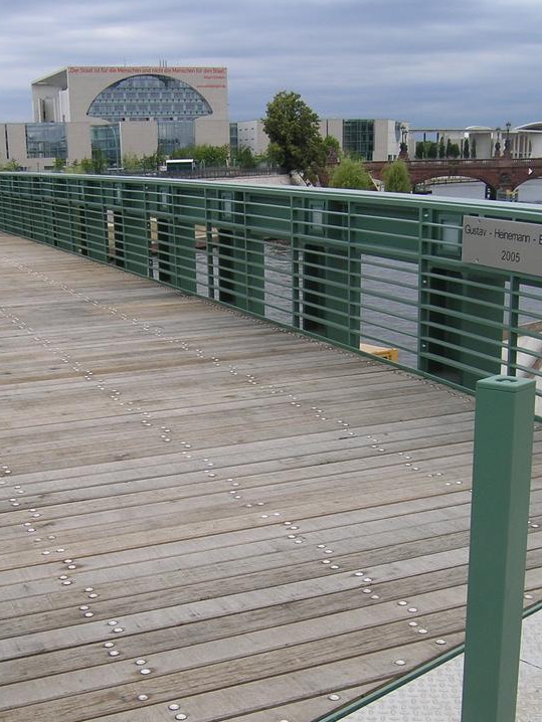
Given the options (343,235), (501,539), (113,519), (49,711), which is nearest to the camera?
(501,539)

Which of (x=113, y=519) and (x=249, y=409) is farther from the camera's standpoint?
(x=249, y=409)

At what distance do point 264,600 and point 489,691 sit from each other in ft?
6.51

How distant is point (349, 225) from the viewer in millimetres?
8592

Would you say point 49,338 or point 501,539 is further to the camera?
point 49,338

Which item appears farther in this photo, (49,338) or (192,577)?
(49,338)

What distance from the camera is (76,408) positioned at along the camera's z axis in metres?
7.24

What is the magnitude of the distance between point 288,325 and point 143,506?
15.9ft

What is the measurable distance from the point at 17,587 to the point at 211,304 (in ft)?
23.6

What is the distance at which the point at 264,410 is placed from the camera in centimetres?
710

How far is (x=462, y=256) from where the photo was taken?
6814mm

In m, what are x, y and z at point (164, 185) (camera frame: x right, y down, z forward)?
(-1.20, -1.96, 12.25)

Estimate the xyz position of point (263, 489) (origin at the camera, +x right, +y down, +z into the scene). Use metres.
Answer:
(-0.04, 0.66, 5.54)

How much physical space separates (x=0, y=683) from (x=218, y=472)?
2.39 meters

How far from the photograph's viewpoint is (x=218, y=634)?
3.93 m

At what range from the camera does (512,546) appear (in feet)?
7.28

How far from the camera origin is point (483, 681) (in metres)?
2.32

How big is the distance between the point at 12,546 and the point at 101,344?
4822 millimetres

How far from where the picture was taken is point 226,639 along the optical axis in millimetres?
3891

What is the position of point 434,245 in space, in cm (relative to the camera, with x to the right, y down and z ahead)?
(114, -80, 769)

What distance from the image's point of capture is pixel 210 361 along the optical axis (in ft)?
28.3

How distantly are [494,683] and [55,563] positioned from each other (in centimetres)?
269

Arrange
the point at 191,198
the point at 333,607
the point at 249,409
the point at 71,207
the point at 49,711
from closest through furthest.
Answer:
the point at 49,711, the point at 333,607, the point at 249,409, the point at 191,198, the point at 71,207
